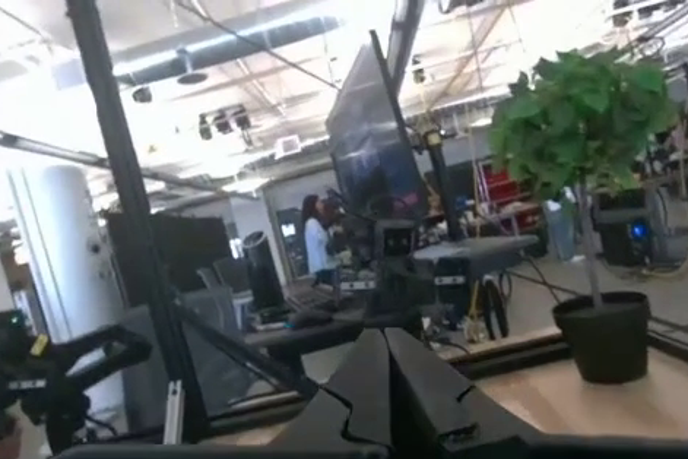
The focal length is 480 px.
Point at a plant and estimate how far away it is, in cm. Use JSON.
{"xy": [582, 114], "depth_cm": 54.5}
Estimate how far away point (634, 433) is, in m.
0.495
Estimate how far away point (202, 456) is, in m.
0.035
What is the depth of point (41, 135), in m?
3.649
